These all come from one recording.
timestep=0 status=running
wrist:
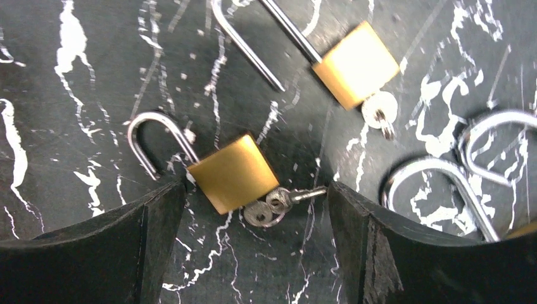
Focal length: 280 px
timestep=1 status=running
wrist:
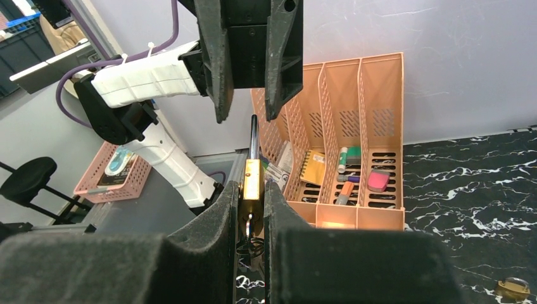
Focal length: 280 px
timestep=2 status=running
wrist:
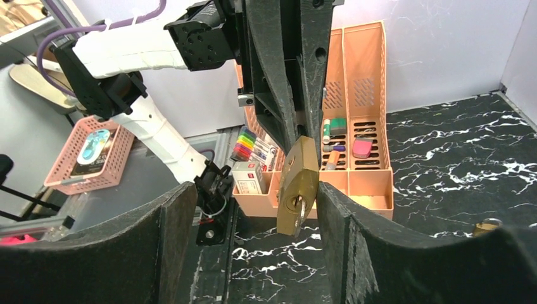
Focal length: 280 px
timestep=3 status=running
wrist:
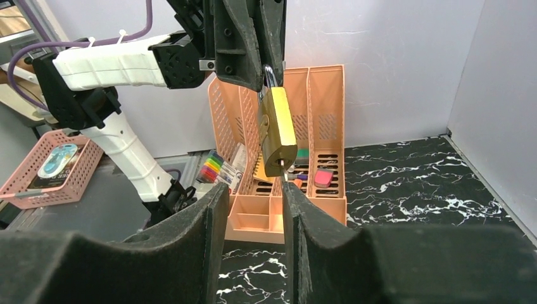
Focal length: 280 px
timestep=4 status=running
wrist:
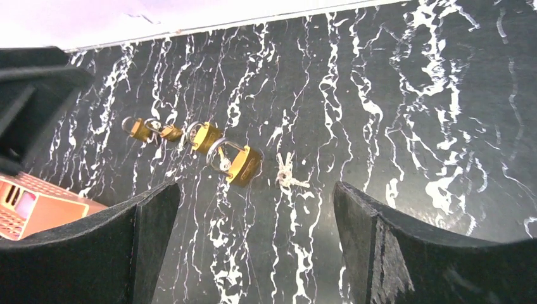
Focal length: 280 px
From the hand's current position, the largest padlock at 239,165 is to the left.
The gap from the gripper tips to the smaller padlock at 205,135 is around 291 millimeters.
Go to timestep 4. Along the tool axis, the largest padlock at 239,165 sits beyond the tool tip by 153 millimeters.
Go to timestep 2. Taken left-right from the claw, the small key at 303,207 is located 26 millimeters right.
